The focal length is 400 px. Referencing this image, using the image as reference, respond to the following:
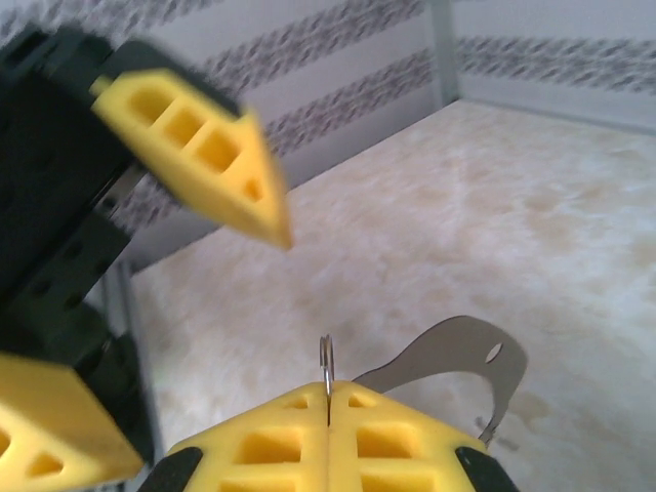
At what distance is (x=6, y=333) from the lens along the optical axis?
0.131 metres

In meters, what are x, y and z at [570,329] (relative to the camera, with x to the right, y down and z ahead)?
(0.216, 0.071, 0.356)

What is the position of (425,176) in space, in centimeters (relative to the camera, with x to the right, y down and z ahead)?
(15.2, -11.4, 62.7)

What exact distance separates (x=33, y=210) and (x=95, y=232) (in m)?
0.024

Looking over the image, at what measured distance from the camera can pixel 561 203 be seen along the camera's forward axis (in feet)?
1.598

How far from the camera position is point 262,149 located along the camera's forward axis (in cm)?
11.1

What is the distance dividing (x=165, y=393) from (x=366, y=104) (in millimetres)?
635

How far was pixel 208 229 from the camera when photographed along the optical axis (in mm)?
750

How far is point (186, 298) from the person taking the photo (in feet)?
1.835

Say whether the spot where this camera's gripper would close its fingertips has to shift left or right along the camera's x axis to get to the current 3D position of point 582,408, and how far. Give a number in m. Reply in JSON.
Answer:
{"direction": "right", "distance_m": 0.193}

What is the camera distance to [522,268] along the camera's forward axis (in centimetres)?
42.8

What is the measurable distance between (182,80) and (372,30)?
2.428ft

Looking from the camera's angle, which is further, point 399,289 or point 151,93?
point 399,289

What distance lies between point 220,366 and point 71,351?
5.73 inches

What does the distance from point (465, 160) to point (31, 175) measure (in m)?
0.607

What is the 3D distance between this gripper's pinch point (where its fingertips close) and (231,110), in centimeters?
8.2

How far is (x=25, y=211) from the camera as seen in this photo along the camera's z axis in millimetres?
121

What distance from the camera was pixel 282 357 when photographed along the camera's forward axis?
42.7 cm

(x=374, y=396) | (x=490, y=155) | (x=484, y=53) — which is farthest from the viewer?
(x=484, y=53)

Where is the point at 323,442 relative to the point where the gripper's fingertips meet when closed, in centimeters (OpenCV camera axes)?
(-0.1, -0.4, -2.7)

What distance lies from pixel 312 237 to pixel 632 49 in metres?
0.513

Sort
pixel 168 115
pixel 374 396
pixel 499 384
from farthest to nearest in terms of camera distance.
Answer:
1. pixel 499 384
2. pixel 168 115
3. pixel 374 396

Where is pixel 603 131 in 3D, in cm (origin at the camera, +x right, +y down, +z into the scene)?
(40.1, -17.3, 58.2)

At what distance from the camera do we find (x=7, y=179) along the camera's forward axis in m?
0.113

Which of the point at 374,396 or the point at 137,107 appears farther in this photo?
the point at 137,107

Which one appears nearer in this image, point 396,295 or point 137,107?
point 137,107

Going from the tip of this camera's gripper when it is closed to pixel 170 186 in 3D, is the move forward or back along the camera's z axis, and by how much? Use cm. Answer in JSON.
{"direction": "forward", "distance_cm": 4.8}
